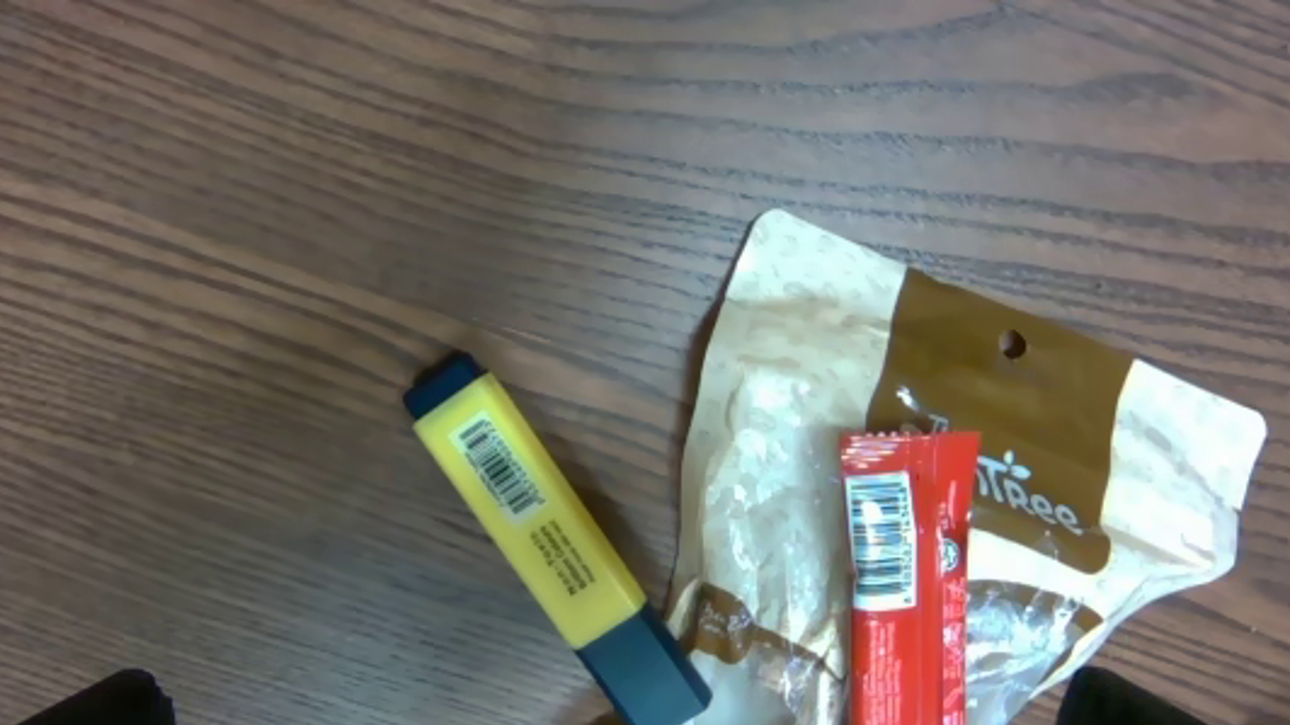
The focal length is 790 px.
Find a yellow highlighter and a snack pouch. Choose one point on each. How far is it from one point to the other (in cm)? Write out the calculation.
Yellow highlighter: pixel (474, 432), depth ≈ 20.4 cm
Snack pouch: pixel (857, 347), depth ≈ 20.2 cm
Gap across the image ≈ 10.1 cm
Depth gap = 20.4 − 20.2 = 0.2 cm
Straight-line distance = √(gap across the image² + depth gap²) = √(10.1² + 0.2²) = 10.1 cm
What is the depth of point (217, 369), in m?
0.21
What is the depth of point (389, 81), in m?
0.20
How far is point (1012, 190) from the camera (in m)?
0.21
